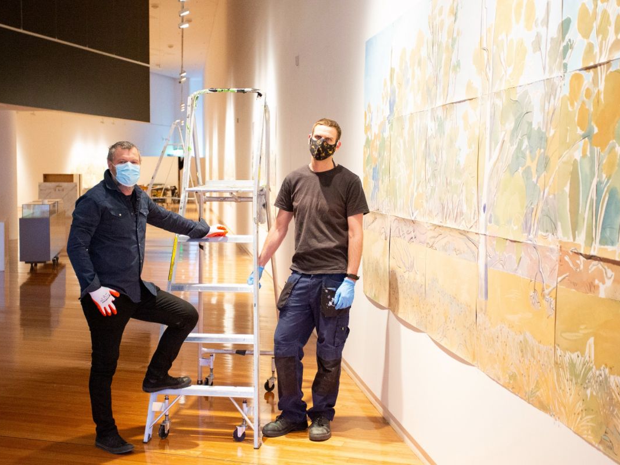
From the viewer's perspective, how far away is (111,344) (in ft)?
11.5

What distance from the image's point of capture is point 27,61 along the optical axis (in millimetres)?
10337

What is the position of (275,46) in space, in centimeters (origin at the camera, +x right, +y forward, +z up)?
(-44, 873, 240)

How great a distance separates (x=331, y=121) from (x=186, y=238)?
3.65ft

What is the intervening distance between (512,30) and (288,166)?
5338 mm

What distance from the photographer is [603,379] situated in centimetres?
193

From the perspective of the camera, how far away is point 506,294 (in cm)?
253

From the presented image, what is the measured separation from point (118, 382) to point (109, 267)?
1.73m

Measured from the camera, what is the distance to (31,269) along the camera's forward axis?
10.4 metres

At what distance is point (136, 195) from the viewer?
144 inches

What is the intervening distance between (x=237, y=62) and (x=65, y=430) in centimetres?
1113

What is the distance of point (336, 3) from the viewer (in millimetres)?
5358

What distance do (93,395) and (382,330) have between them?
176 centimetres

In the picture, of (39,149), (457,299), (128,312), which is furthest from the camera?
(39,149)

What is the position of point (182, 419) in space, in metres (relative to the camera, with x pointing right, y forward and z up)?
(-0.78, 4.14, -1.15)

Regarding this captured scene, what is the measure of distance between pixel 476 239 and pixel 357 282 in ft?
7.14

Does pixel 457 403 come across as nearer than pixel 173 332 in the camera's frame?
Yes

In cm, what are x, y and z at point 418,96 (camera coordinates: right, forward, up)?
(56, 350, 70)

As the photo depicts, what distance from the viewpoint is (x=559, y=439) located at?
218 cm

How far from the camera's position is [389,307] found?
4.03m

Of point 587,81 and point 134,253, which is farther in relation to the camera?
point 134,253

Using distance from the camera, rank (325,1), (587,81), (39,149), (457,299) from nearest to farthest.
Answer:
(587,81)
(457,299)
(325,1)
(39,149)
